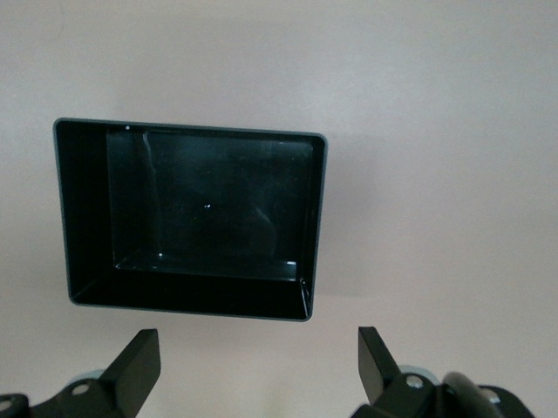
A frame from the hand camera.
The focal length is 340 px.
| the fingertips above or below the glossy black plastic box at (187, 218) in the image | below |
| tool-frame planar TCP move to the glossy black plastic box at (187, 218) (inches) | 5.1 to the left; 0.3 up |
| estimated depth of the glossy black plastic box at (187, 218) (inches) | 20.4 |
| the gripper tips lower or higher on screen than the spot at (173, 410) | higher |
